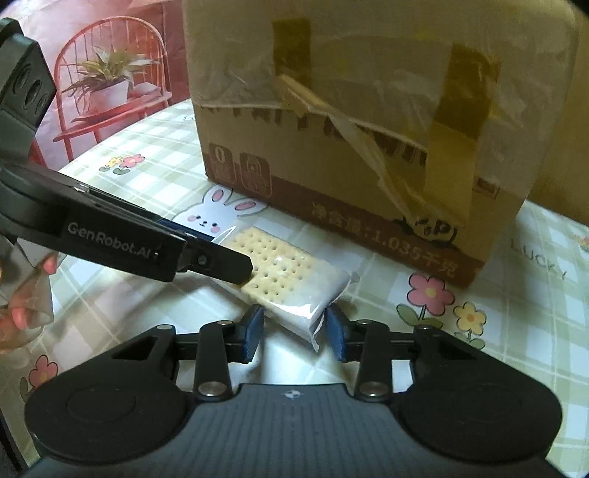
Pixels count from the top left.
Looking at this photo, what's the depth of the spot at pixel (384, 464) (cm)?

3.4 cm

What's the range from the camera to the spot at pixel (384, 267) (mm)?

212 mm

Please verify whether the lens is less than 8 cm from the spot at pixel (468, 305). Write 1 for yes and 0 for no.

0

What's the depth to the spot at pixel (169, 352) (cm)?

7.6 cm

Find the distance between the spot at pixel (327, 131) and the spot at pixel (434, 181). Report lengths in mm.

92 mm

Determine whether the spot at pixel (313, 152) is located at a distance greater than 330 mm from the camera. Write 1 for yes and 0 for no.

0

